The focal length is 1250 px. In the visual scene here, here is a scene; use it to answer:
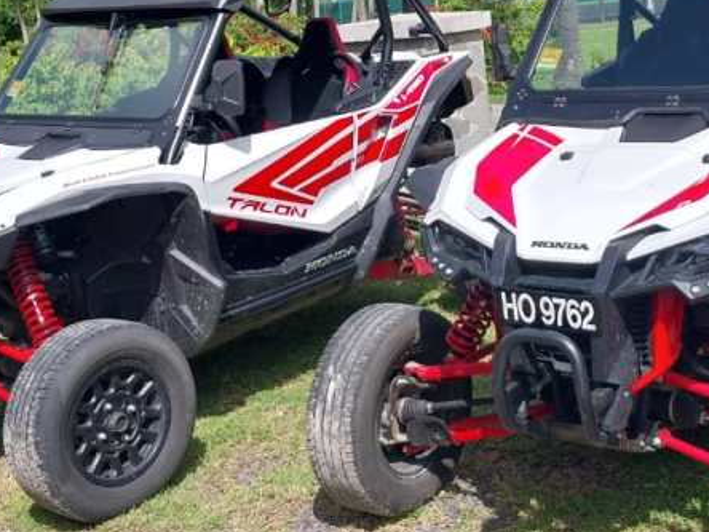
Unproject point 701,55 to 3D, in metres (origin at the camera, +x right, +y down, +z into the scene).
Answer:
(1.39, -0.84, 4.87)

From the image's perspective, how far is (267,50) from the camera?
10.5 m

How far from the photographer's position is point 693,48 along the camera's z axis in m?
4.89

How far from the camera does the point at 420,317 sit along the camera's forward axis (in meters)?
4.79

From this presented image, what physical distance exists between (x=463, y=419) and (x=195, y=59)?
247 cm

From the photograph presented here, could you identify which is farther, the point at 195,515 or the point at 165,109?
the point at 165,109

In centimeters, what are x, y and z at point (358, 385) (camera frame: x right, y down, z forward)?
(2, 43, 459)

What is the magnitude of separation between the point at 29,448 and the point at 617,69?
2.78m

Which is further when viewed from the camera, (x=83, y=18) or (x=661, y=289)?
(x=83, y=18)

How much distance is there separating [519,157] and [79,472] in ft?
7.06

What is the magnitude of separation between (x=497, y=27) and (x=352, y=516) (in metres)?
2.74

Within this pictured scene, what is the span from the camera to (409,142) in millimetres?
7344

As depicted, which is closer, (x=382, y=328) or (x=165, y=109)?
(x=382, y=328)

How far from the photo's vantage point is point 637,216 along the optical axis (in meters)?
3.91

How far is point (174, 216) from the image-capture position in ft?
19.9

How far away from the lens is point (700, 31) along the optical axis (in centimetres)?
491

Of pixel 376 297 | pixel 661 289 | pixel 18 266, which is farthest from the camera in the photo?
pixel 376 297

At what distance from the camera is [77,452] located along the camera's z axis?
5.19 m

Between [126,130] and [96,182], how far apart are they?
24.2 inches

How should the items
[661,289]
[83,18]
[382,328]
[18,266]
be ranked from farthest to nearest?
[83,18] > [18,266] > [382,328] > [661,289]

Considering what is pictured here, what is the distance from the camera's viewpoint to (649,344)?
3.99 meters

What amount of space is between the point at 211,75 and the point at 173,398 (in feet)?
5.63

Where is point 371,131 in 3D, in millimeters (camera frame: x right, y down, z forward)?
(98, -762, 7084)
